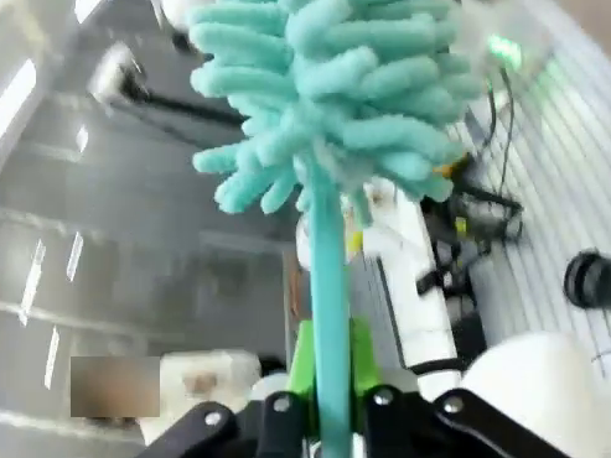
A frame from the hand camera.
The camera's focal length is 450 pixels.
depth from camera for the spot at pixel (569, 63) 67.9 cm
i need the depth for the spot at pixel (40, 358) 200.9 cm
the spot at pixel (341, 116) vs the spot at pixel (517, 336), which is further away The spot at pixel (517, 336)
